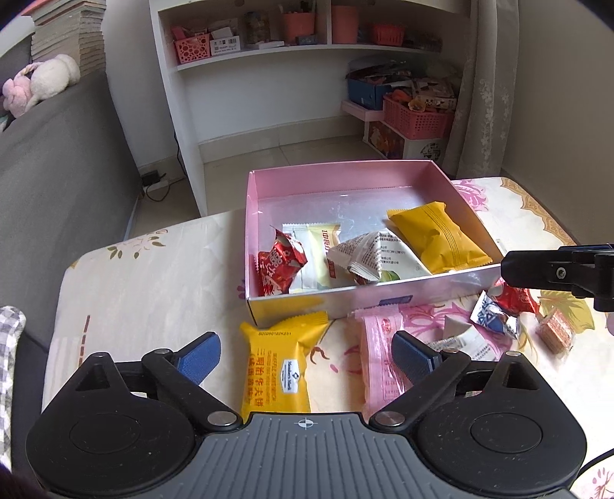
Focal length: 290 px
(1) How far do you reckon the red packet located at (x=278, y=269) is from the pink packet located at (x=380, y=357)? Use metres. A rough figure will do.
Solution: I'd say 0.11 metres.
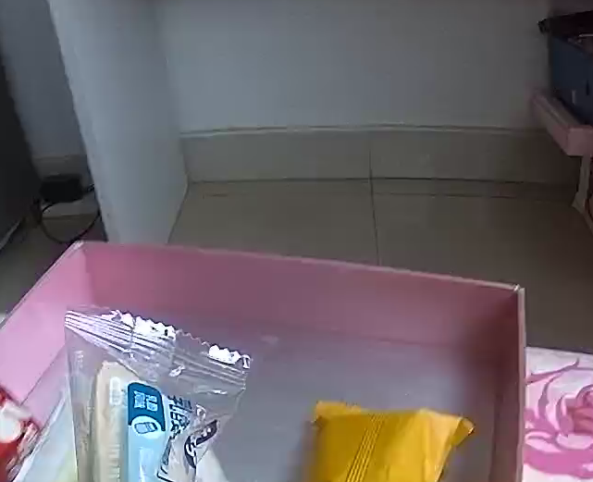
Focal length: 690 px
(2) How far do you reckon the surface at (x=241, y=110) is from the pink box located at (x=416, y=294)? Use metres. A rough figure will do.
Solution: I'd say 0.88 metres.
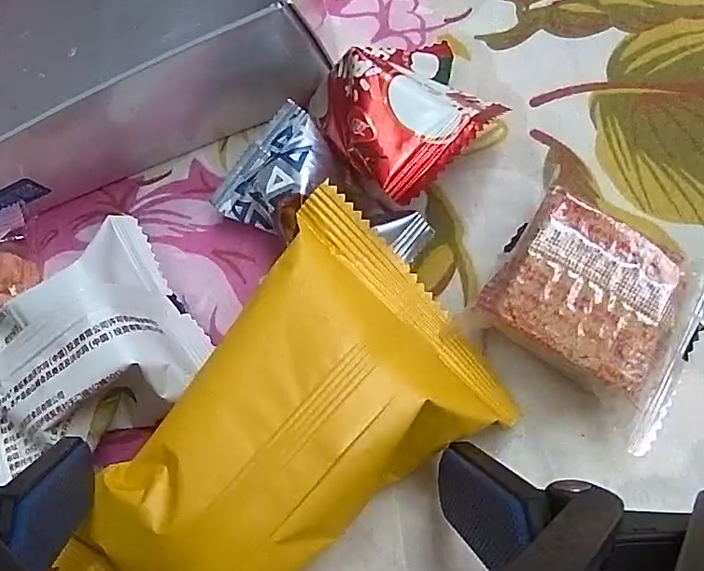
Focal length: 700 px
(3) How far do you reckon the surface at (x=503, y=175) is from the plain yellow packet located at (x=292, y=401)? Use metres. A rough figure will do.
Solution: I'd say 0.09 metres.
